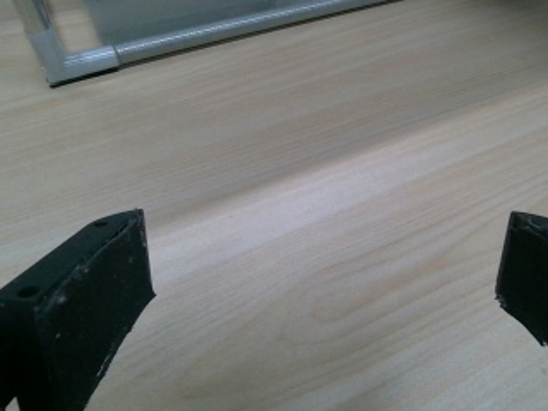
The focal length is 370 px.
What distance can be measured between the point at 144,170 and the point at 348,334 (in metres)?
0.112

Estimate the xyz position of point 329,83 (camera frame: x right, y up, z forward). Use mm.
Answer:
(31, 69, 208)

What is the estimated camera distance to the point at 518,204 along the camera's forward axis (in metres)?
0.166

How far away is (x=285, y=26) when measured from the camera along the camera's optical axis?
9.31 inches

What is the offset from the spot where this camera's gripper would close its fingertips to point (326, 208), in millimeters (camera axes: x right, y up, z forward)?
(8, 6, 49)

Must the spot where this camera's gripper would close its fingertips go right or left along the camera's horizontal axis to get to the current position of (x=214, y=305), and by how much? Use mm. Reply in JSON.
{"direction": "left", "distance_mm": 36}

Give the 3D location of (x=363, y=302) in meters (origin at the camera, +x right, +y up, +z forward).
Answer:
(0.034, -0.036, 0.139)

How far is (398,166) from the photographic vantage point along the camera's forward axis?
17.6 centimetres

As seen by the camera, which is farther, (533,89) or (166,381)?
(533,89)

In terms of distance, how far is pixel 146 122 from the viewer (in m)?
0.186

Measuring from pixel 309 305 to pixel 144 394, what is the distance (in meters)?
0.062

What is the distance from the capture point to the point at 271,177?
170 mm

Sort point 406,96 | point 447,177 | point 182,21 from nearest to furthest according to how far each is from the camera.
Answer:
1. point 447,177
2. point 406,96
3. point 182,21

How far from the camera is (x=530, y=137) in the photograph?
191 mm

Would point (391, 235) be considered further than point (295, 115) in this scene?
No

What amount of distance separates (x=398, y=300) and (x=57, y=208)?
0.468 feet

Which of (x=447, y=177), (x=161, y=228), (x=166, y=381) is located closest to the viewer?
(x=166, y=381)

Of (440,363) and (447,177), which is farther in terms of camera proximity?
(447,177)

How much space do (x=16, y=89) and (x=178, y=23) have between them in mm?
96

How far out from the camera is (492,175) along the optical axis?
176mm

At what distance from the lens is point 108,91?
19.7 centimetres

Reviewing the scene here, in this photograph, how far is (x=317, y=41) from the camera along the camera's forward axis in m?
0.229

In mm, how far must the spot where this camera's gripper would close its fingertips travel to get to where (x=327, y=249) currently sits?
40

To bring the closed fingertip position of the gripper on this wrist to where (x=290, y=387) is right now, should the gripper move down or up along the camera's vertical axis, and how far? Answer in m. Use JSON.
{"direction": "down", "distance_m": 0.052}

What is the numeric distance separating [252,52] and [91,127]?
10.0 cm

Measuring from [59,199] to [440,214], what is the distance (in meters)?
0.165

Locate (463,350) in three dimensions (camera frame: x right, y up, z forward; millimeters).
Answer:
(68, -52, 130)
